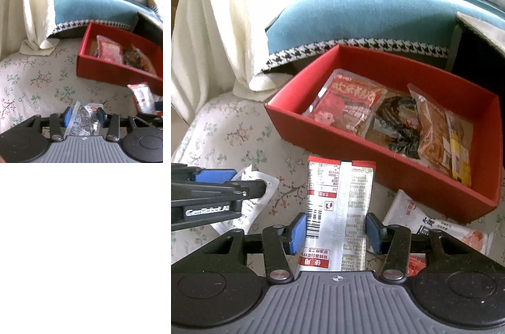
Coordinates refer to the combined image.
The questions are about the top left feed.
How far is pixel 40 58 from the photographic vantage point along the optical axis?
0.787 ft

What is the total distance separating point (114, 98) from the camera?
197mm

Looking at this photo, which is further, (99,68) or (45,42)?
(45,42)

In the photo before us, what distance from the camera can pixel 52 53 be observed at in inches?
10.01

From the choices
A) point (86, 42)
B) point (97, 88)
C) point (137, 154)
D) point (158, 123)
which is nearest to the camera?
point (137, 154)

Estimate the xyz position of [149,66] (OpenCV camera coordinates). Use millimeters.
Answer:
(178, -42, 203)

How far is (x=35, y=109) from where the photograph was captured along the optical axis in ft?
0.55

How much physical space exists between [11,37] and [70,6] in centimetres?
19.4

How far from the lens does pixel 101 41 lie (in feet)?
0.75

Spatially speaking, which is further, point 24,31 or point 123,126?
point 24,31

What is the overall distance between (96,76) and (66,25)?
0.17 metres

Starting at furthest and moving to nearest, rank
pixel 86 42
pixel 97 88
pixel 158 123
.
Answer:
pixel 86 42
pixel 97 88
pixel 158 123

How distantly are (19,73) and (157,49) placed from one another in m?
0.45

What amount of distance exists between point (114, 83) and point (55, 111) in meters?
0.14

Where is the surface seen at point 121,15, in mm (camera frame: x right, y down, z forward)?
(146, -251, 268)

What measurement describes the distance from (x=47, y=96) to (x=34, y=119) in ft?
0.35

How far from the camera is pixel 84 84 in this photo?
209 millimetres

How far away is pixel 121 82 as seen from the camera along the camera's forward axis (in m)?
0.20

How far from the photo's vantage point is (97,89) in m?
0.21

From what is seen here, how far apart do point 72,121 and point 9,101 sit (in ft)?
0.51

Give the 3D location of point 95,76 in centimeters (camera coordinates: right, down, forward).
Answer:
(3.0, -1.1, 20.4)

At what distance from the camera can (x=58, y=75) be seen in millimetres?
216

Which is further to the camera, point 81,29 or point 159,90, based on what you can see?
point 81,29
